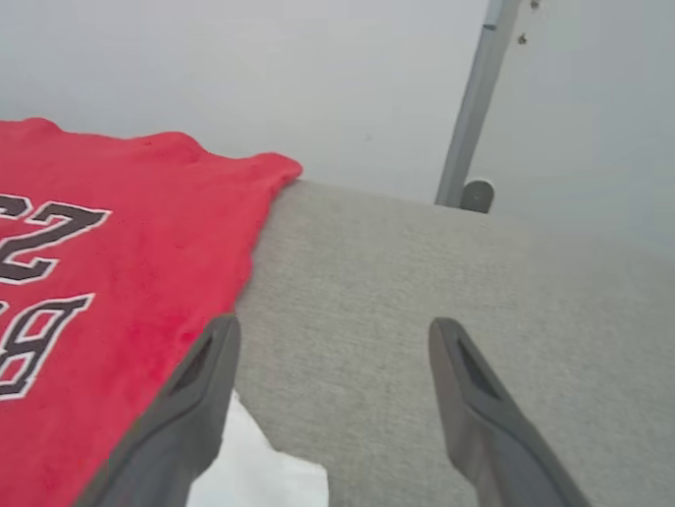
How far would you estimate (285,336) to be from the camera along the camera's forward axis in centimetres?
25.7

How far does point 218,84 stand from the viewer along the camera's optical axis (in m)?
0.564

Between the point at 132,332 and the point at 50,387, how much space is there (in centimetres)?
4.4

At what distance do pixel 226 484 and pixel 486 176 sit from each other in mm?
533

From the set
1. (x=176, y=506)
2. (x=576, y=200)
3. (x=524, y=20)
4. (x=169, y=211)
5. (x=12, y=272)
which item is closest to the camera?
(x=176, y=506)

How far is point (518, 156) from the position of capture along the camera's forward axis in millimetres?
600

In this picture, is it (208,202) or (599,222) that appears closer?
(208,202)

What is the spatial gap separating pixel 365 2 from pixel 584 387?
1.345 ft

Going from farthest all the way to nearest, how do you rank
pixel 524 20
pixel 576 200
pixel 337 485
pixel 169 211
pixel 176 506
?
1. pixel 576 200
2. pixel 524 20
3. pixel 169 211
4. pixel 337 485
5. pixel 176 506

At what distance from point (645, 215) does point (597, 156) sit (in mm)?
115

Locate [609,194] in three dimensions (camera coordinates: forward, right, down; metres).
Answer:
(0.611, 0.344, -0.075)

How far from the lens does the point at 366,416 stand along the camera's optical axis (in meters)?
0.228

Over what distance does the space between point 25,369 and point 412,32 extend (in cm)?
46.0

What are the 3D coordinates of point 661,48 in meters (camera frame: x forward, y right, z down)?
(0.491, 0.335, -0.211)

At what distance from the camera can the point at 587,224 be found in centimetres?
64.9

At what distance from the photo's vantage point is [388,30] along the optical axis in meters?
0.504

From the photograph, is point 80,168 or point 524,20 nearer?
point 80,168

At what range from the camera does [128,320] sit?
0.814 ft

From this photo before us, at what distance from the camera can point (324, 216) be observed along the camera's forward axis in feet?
1.155

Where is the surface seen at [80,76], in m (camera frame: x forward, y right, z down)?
(0.577, -0.316, -0.218)

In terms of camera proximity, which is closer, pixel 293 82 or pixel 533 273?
pixel 533 273

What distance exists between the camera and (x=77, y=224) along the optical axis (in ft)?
1.012

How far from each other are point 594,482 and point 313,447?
0.130 m
